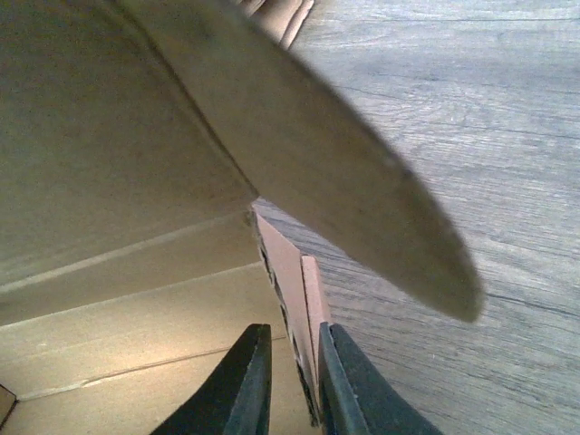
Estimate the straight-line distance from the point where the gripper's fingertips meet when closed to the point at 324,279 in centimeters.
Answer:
10.0

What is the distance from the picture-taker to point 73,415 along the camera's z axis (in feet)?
0.557

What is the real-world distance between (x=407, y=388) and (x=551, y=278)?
89mm

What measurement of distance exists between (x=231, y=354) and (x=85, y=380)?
0.470ft

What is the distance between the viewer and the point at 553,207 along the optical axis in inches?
7.41

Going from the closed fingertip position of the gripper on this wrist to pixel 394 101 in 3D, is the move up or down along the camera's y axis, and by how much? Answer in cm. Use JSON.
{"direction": "up", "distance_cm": 11.9}

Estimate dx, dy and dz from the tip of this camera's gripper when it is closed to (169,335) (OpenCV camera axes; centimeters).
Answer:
(-5.7, 2.0, 6.8)

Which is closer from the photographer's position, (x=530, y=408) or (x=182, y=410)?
(x=182, y=410)

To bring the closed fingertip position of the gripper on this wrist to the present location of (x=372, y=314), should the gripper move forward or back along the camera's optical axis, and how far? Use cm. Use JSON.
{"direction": "forward", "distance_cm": 8.3}

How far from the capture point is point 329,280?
19.3cm

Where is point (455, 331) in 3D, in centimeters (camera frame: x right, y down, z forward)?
(7.9, 5.4, 16.7)

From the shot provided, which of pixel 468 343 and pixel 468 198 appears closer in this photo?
pixel 468 343

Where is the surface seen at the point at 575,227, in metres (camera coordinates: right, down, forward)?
(0.148, 0.005, 0.180)

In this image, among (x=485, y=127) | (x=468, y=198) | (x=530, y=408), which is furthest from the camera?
(x=485, y=127)

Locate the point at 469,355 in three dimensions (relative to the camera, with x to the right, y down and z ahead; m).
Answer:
(0.083, 0.063, 0.160)

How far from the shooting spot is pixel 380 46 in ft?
0.953

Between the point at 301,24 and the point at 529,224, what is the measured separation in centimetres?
26.3

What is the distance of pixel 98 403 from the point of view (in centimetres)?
16.9

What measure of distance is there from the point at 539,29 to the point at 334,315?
0.265m

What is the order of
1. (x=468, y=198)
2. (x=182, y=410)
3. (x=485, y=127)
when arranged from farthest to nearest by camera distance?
(x=485, y=127) → (x=468, y=198) → (x=182, y=410)

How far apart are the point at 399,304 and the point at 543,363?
0.210ft

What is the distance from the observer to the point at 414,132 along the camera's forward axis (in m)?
0.235

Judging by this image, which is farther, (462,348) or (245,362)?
(462,348)

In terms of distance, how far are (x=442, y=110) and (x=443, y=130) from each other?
0.020 metres

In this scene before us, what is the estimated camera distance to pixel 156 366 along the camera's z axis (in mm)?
171

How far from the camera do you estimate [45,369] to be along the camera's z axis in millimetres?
169

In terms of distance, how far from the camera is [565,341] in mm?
155
